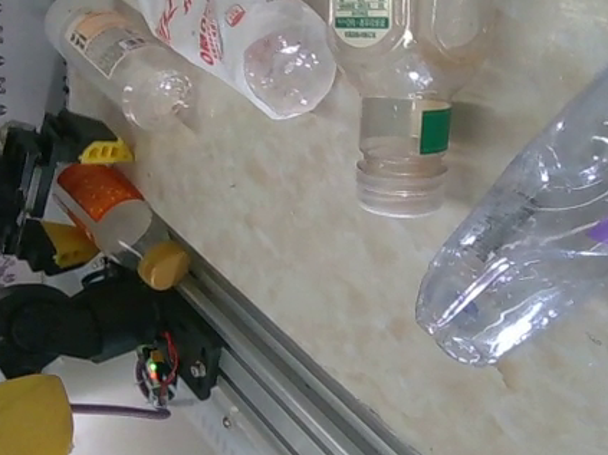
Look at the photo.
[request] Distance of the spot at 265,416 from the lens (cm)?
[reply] about 44.6cm
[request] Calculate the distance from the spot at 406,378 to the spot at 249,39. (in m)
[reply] about 0.201m
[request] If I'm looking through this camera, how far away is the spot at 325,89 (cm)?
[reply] about 30.8cm
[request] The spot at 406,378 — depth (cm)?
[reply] about 32.1cm
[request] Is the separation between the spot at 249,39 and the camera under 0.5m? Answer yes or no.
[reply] yes
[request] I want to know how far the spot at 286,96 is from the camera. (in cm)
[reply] about 30.0cm
